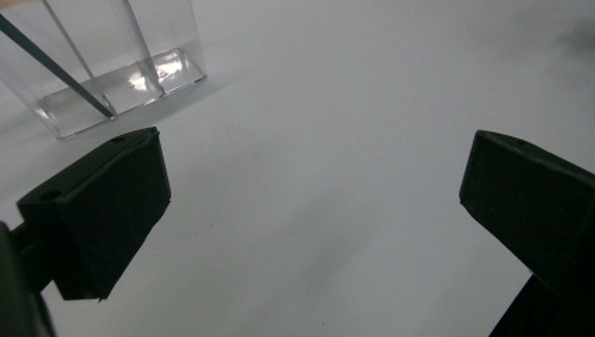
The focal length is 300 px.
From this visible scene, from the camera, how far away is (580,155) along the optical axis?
237 mm

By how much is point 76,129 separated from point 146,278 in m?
0.135

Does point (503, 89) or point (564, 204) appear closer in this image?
point (564, 204)

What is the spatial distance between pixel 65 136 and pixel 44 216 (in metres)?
0.215

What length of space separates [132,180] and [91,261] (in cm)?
2.0

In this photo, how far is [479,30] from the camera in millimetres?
338

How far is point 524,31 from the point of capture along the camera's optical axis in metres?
0.341

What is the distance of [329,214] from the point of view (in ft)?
0.657

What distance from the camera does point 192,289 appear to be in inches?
6.64

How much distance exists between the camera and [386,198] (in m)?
0.209

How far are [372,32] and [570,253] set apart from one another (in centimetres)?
31.1

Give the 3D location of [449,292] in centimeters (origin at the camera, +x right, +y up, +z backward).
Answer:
(8.9, -7.2, -17.5)

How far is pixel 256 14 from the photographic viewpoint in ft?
1.104

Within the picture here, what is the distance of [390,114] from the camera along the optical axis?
25.6 cm

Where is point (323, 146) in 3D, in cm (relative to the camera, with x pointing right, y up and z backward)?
(2.1, 1.6, -23.3)

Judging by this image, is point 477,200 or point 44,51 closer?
point 477,200

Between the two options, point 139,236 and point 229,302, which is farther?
point 229,302
